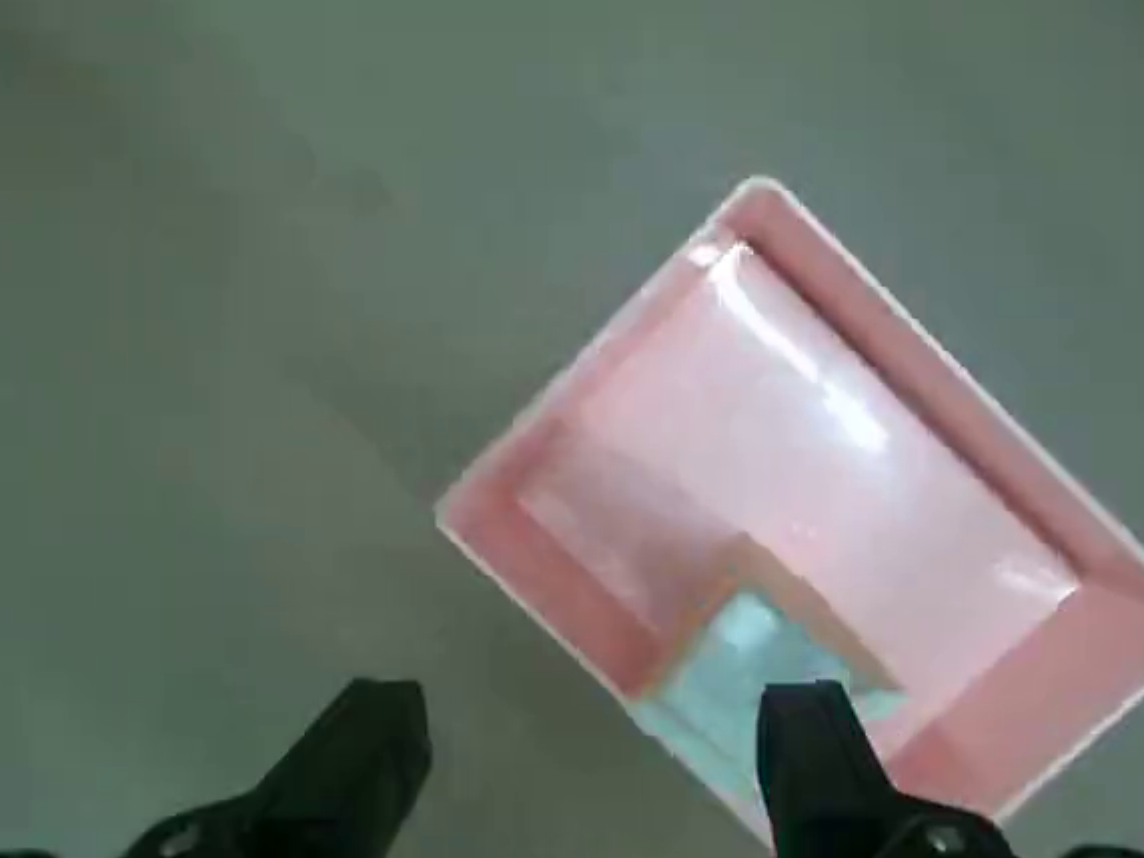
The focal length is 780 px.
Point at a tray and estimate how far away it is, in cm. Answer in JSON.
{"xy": [802, 438], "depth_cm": 48.0}
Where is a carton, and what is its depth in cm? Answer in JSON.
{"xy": [752, 660], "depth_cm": 36.5}
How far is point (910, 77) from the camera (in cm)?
45.5
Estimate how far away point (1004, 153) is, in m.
0.46
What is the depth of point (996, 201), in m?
0.46
